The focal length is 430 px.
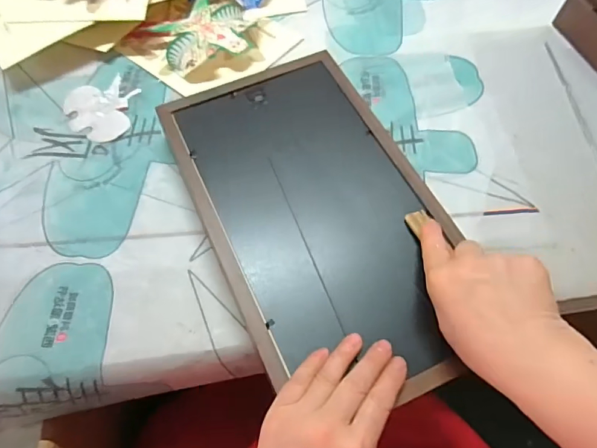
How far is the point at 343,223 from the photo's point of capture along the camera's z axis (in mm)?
393

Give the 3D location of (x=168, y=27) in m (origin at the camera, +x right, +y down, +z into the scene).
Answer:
(-0.165, -0.248, 0.537)

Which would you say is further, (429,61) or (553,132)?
(429,61)

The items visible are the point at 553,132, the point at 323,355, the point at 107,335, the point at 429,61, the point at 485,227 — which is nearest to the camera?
the point at 323,355

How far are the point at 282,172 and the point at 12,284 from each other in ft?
0.912

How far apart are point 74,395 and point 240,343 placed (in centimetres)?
15.4

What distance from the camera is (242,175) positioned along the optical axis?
1.357 feet

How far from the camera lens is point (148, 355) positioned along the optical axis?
0.372 meters

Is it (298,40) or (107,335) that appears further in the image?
(298,40)

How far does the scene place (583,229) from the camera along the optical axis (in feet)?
1.465

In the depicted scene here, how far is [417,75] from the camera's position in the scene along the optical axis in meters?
0.539

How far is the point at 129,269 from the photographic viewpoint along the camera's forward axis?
1.324 feet

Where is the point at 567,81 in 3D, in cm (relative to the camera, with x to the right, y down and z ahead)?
(31.8, -17.0, 54.2)

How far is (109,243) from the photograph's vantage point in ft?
1.360

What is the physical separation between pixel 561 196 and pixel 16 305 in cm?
54.3

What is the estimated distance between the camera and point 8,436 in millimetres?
517

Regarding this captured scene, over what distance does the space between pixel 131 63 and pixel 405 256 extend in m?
0.414

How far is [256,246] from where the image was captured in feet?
1.236

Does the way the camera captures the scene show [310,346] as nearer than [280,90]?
Yes

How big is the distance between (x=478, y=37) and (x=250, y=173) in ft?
1.236

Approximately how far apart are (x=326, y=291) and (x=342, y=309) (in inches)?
0.75

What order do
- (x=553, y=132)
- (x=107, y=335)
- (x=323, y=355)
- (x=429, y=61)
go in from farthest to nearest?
(x=429, y=61) → (x=553, y=132) → (x=107, y=335) → (x=323, y=355)

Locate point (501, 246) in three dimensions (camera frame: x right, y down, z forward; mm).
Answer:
(196, 22, 435)
